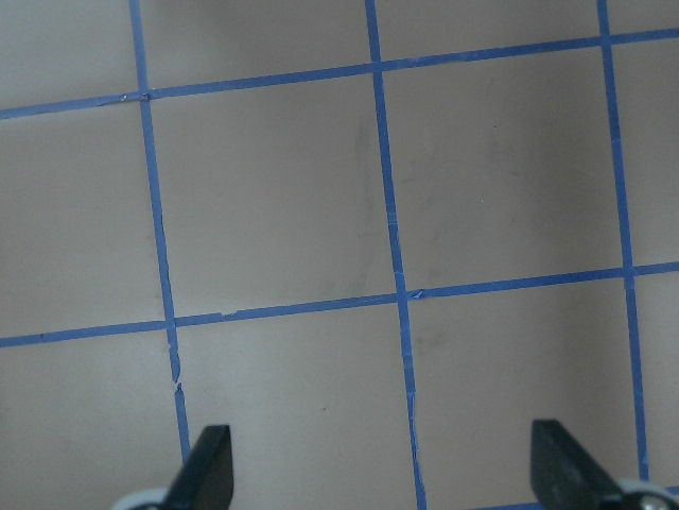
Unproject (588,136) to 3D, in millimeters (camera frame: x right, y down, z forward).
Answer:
(253, -123, 504)

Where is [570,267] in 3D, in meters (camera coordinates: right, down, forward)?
(0.238, 0.011, 0.511)

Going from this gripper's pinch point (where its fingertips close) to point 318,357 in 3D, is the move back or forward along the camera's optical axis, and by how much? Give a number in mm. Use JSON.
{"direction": "forward", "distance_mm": 357}

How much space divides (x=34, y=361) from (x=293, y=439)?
286 mm

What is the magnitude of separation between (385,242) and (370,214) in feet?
0.110

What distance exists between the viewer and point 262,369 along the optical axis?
0.518m

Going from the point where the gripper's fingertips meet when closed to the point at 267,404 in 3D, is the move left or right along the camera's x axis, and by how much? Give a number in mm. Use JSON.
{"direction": "left", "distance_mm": 89}

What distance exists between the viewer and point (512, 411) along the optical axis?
0.518 m

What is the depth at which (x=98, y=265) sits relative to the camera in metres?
0.515

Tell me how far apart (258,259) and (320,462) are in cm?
22.5

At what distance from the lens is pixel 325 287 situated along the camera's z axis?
0.514 metres

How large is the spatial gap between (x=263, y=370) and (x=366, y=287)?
0.139m

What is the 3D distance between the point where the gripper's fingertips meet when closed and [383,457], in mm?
394

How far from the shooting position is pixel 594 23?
0.499 meters

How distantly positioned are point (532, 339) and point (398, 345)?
140 millimetres

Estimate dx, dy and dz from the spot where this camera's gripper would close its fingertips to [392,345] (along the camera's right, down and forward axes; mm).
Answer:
(41, 35, 356)

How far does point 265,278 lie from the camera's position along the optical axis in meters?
0.514

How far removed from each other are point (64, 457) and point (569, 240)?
579 mm

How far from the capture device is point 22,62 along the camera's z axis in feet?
1.663

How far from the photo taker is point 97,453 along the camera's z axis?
522 millimetres

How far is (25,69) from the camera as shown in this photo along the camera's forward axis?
507 millimetres

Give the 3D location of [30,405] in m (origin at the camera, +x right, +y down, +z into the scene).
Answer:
(-0.330, 0.158, 0.521)
